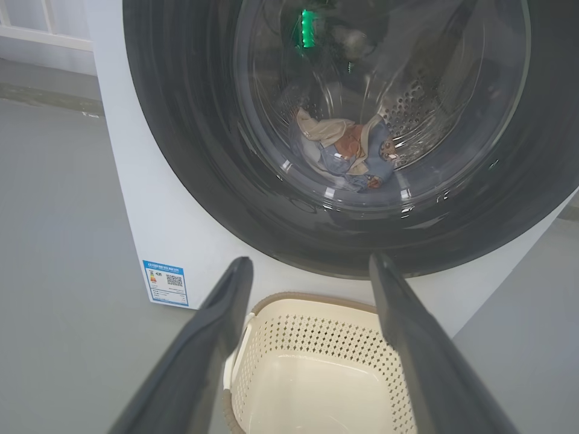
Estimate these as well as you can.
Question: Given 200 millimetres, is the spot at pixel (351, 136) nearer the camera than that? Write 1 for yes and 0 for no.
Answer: 0

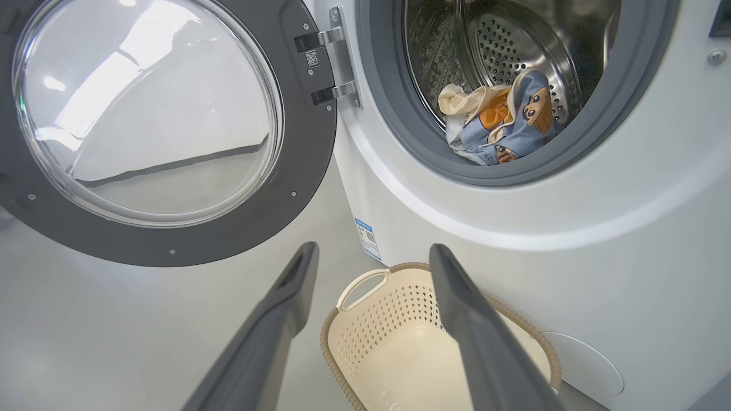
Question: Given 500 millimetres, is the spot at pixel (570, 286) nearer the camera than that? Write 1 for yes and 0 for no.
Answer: 1

